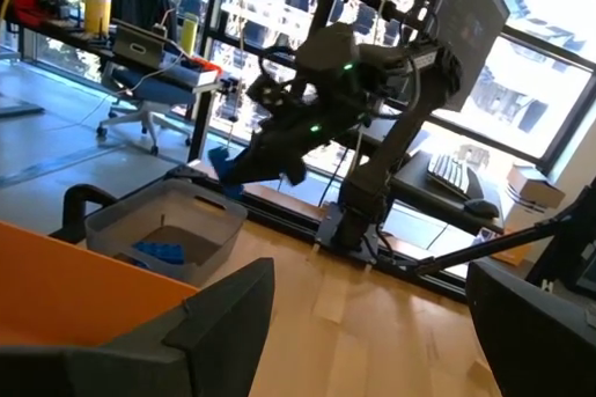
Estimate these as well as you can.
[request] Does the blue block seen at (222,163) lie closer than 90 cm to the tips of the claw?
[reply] yes
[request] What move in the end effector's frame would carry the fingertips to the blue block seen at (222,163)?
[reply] 16.2 cm left, 5.2 cm down and 38.2 cm forward
